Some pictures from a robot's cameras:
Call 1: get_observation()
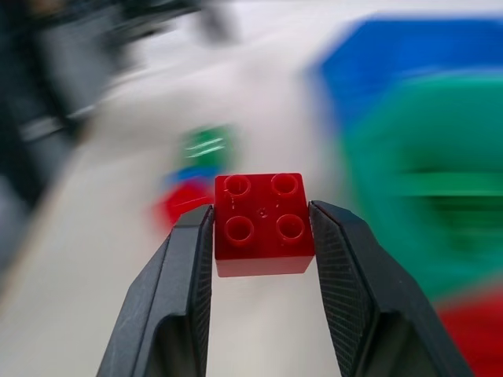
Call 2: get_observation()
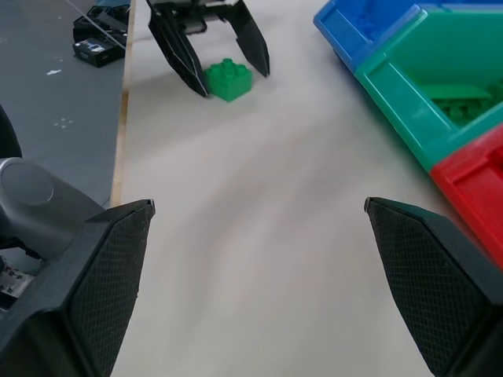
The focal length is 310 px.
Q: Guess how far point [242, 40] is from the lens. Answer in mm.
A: Approximately 310 mm
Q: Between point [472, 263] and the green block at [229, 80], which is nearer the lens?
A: Point [472, 263]
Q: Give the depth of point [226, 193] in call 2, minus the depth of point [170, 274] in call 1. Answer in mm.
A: 145 mm
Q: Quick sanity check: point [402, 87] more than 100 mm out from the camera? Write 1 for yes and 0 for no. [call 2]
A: 1
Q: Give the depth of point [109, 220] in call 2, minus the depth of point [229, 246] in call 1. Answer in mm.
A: -20 mm
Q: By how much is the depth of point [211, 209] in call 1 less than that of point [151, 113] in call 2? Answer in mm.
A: 167 mm
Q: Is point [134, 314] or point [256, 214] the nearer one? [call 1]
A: Point [134, 314]
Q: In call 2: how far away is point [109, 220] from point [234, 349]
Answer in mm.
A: Approximately 100 mm
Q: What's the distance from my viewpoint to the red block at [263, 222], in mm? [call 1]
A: Approximately 100 mm
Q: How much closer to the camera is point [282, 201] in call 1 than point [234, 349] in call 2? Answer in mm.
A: 41 mm
